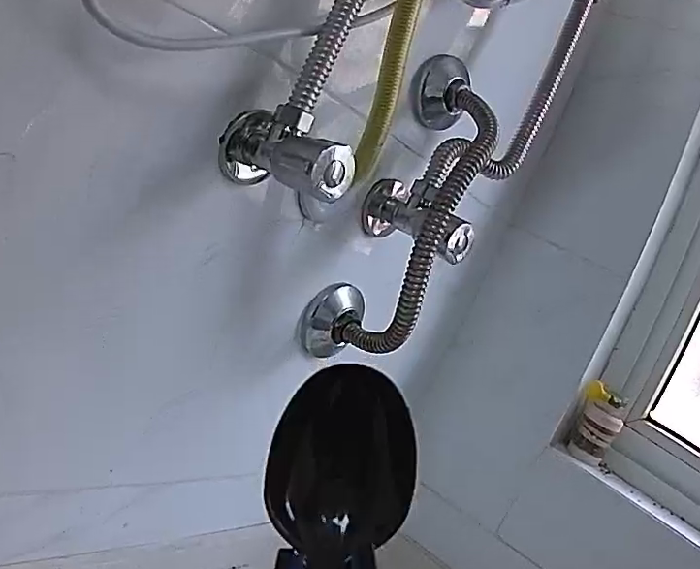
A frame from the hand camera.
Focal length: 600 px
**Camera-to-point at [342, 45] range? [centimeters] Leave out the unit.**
33.3

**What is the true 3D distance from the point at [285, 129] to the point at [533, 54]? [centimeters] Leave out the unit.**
32.6

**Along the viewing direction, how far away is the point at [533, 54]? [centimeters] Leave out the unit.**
53.5

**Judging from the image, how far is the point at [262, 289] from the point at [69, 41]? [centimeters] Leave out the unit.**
21.7

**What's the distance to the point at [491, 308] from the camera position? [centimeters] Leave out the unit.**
63.0

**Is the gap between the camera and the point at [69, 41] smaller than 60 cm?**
yes

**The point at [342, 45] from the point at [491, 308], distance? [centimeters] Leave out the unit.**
37.3

